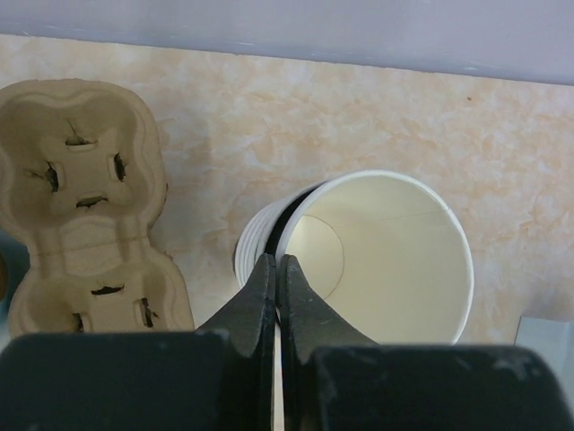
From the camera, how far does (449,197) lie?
0.42 metres

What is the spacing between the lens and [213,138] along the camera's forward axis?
1.152ft

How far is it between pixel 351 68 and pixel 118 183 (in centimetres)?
25.8

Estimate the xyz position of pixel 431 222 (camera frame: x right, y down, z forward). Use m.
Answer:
(0.064, 0.003, 0.174)

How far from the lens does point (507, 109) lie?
0.46 meters

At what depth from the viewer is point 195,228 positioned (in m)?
0.34

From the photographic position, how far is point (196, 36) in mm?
348

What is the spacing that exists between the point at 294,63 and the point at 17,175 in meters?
0.26

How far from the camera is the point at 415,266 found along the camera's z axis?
0.18 m

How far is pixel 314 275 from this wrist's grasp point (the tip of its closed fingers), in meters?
0.08

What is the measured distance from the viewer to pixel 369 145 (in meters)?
0.40

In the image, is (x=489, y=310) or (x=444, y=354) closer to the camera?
(x=444, y=354)

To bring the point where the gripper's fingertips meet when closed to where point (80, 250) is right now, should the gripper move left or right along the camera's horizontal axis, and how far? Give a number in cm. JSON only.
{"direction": "left", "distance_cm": 12.6}

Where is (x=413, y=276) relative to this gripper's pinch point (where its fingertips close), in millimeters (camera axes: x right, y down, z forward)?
(63, 9, 36)

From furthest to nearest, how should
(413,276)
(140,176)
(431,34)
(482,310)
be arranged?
(482,310) → (431,34) → (140,176) → (413,276)

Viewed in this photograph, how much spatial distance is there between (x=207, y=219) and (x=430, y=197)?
21.9cm

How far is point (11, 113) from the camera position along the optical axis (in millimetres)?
234

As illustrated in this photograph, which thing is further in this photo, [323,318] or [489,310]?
[489,310]

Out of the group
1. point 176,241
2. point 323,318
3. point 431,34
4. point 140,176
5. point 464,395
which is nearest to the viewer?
point 464,395

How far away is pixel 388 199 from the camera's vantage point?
179 millimetres

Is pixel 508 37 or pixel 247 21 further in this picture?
pixel 508 37

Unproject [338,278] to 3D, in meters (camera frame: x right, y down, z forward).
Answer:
(0.030, 0.037, 0.225)

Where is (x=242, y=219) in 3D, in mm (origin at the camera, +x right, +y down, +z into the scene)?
(-40, 4, 349)

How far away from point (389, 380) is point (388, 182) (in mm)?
141

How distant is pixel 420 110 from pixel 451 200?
10.2 centimetres

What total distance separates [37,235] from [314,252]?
17.0cm

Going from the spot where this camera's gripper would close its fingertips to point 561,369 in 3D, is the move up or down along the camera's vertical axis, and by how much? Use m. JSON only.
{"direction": "down", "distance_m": 0.124}
